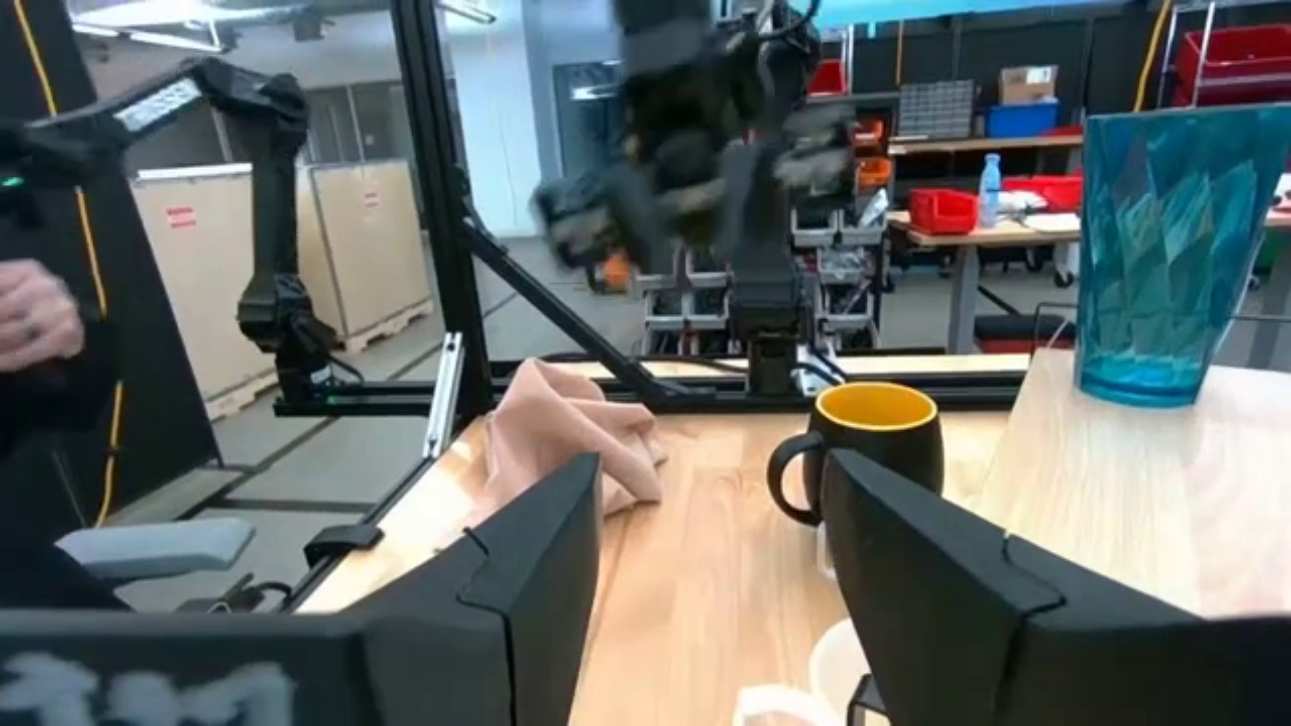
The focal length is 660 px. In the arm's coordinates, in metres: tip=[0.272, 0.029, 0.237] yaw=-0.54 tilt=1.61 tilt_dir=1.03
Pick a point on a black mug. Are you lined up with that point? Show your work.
Black mug: at (872, 416)
Going straight down, the gripper lands: below the picture
Offset right in the picture ≈ 0.145 m
Offset up in the picture ≈ 0.361 m
Picture right, in the arm's axes = (cos(yaw), sin(yaw)) = (cos(-0.54), sin(-0.54)) = (0.858, -0.514)
Picture up, in the arm's axes = (-sin(yaw), cos(yaw)) = (0.514, 0.858)
Move = offset right * picture right + offset up * picture up = 0.145 * (0.858, -0.514) + 0.361 * (0.514, 0.858) = (0.310, 0.235) m
New position = tip + move = (0.272, 0.029) + (0.310, 0.235) = (0.582, 0.264) m
Length of the move = sqrt(0.310^2 + 0.235^2) = 0.389 m
Lined up (within 0.02 m)? 0.389 >= 0.02, so no
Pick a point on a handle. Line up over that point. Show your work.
Handle: at (803, 442)
Going straight down, the gripper lands: below the picture
Offset right in the picture ≈ 0.088 m
Offset up in the picture ≈ 0.337 m
Picture right, in the arm's axes = (cos(yaw), sin(yaw)) = (cos(-0.54), sin(-0.54)) = (0.858, -0.514)
Picture up, in the arm's axes = (-sin(yaw), cos(yaw)) = (0.514, 0.858)
Move = offset right * picture right + offset up * picture up = 0.088 * (0.858, -0.514) + 0.337 * (0.514, 0.858) = (0.249, 0.244) m
New position = tip + move = (0.272, 0.029) + (0.249, 0.244) = (0.521, 0.273) m
Length of the move = sqrt(0.249^2 + 0.244^2) = 0.349 m
Lined up before the move (within 0.02 m)? 0.349 >= 0.02, so no
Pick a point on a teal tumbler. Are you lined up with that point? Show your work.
Teal tumbler: at (1185, 164)
Going straight down, the gripper lands: below the picture
Offset right in the picture ≈ 0.257 m
Offset up in the picture ≈ 0.238 m
Picture right, in the arm's axes = (cos(yaw), sin(yaw)) = (cos(-0.54), sin(-0.54)) = (0.858, -0.514)
Picture up, in the arm's axes = (-sin(yaw), cos(yaw)) = (0.514, 0.858)
Move = offset right * picture right + offset up * picture up = 0.257 * (0.858, -0.514) + 0.238 * (0.514, 0.858) = (0.343, 0.072) m
New position = tip + move = (0.272, 0.029) + (0.343, 0.072) = (0.615, 0.101) m
Length of the move = sqrt(0.343^2 + 0.072^2) = 0.350 m
Lined up (within 0.02 m)? 0.350 >= 0.02, so no
